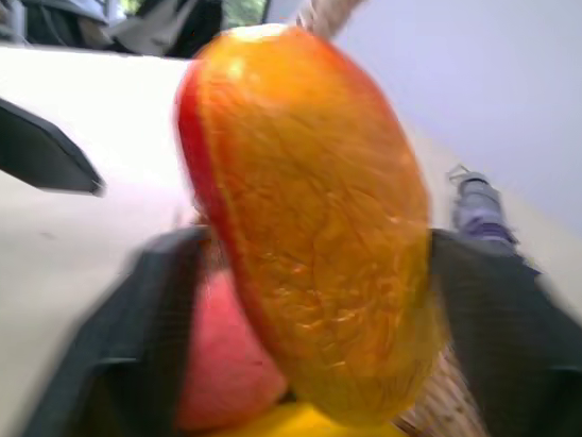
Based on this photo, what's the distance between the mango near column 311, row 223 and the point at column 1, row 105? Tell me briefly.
Best guess: 0.150 metres.
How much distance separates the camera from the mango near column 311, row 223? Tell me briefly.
0.084 metres or so.
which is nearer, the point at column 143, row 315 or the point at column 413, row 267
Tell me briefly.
The point at column 143, row 315 is closest.
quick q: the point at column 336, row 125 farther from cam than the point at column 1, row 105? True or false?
false
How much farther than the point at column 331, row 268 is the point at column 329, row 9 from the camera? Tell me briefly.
Estimated 0.038 metres.
